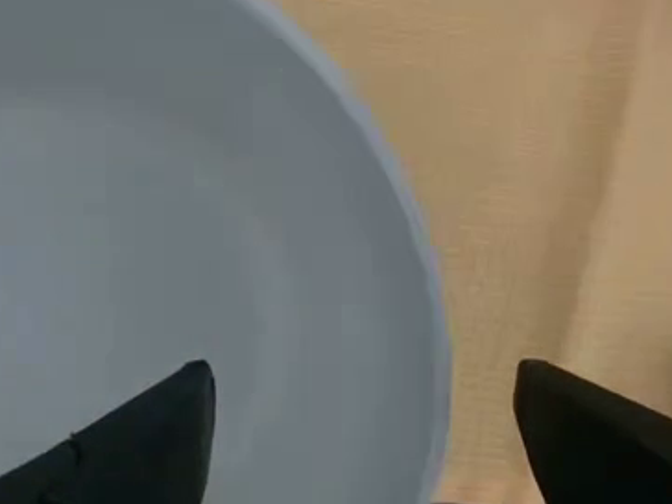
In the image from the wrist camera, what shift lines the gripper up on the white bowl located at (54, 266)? Jog 8.1 centimeters to the left and 0.6 centimeters up.
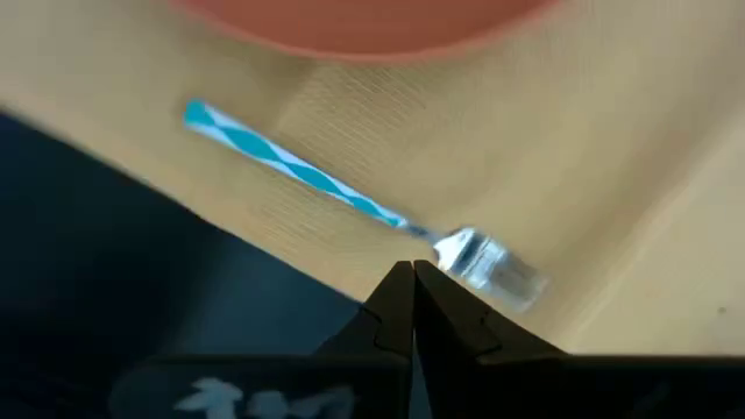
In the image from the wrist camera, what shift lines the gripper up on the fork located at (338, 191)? Jog 2.7 centimeters to the left and 0.5 centimeters up.
